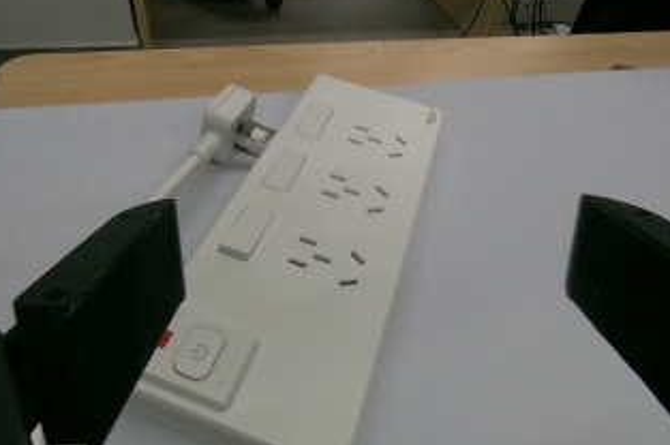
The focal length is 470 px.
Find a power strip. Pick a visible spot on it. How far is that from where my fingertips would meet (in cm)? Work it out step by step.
Where the fingertips would meet: at (365, 223), depth ≈ 11.4 cm
Power strip: at (257, 375), depth ≈ 16.6 cm
Forward = object depth − fingertip depth = 16.6 − 11.4 = 5.2 cm
Right of the fingertips ≈ -3.4 cm
Down from the fingertips ≈ 5.8 cm
Straight-line distance = √(forward² + right² + down²) = √(5.2² + (-3.4)² + 5.8²) = 8.5 cm
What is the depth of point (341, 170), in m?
0.243
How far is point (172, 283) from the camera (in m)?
0.092
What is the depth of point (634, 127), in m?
0.351
